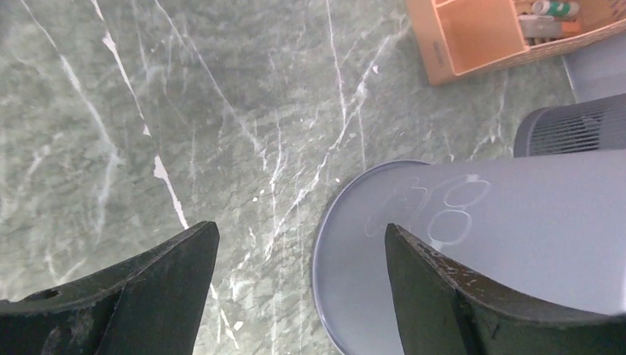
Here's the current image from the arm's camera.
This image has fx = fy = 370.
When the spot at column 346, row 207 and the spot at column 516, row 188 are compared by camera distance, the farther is the spot at column 346, row 207.
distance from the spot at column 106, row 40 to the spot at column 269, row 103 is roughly 16 cm
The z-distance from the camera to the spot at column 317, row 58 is 41 cm.
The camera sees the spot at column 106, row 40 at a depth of 33 cm.
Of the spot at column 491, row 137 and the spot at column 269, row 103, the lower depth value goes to the spot at column 269, row 103.
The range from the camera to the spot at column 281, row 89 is 39 cm.
